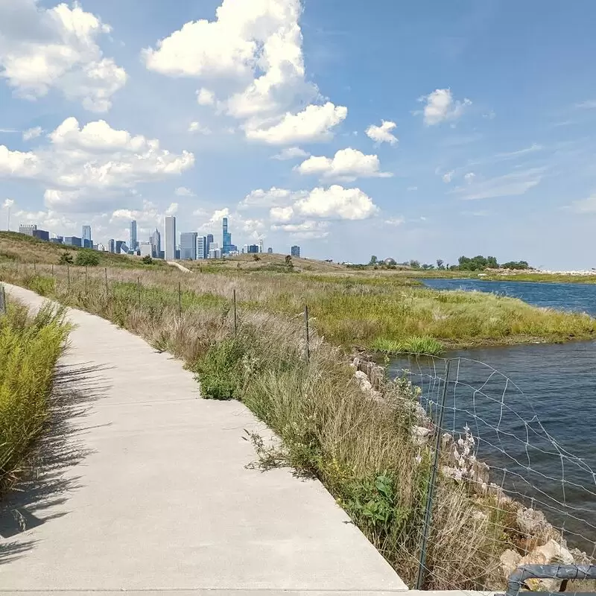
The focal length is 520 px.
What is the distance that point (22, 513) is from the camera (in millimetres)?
3932

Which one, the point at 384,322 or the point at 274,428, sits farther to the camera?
the point at 384,322

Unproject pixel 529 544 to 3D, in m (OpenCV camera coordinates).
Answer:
(2.12, 2.27, 4.78)

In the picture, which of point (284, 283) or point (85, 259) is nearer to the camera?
point (284, 283)

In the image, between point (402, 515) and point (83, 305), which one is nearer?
point (402, 515)

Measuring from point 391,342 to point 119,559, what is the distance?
15.5 m

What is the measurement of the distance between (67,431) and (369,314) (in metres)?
16.4

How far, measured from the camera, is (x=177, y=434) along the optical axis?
5.82 meters

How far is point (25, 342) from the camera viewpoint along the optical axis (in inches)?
278

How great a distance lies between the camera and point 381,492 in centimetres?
385

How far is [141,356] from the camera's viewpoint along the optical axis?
10.5 m

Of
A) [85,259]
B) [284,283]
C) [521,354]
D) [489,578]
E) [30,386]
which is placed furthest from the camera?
[85,259]

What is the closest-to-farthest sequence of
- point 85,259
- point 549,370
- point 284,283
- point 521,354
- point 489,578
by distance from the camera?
point 489,578
point 549,370
point 521,354
point 284,283
point 85,259

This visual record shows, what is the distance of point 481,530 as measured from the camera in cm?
385

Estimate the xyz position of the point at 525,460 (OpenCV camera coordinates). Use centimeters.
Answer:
(348, 248, 797)

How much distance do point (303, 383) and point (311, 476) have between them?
1684 mm

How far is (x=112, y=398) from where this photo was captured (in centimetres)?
733

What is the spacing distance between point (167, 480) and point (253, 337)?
16.9 ft

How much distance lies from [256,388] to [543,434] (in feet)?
18.4

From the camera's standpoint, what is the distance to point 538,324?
73.9ft

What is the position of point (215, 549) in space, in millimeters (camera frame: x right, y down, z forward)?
(-542, 1655, 3428)

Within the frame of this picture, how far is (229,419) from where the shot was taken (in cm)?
645

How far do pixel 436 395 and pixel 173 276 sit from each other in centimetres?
2660
